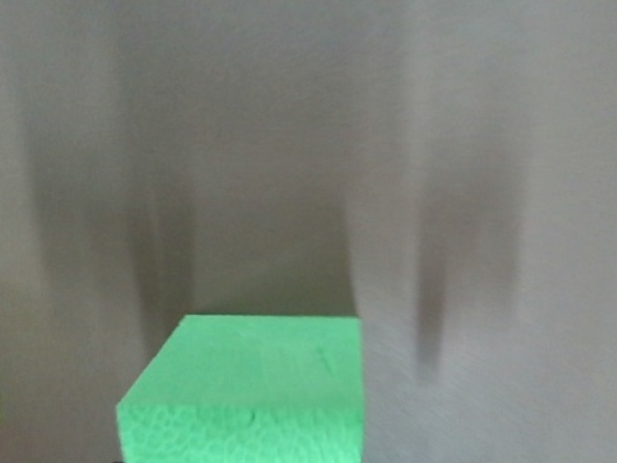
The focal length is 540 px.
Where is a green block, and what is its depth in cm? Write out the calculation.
Position in the image: (239, 424)
Edges: (125, 457), (360, 462)
Span in the image = √((360 − 125)² + (462 − 457)²) = 235 px
Actual span ≈ 5.7 cm
Distance from the camera = focal length × actual span / span in the image = 540 × 5.7 / 235 = 13.1 cm
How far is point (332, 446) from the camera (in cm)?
12.8
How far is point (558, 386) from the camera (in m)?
0.190
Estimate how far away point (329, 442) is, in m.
0.127
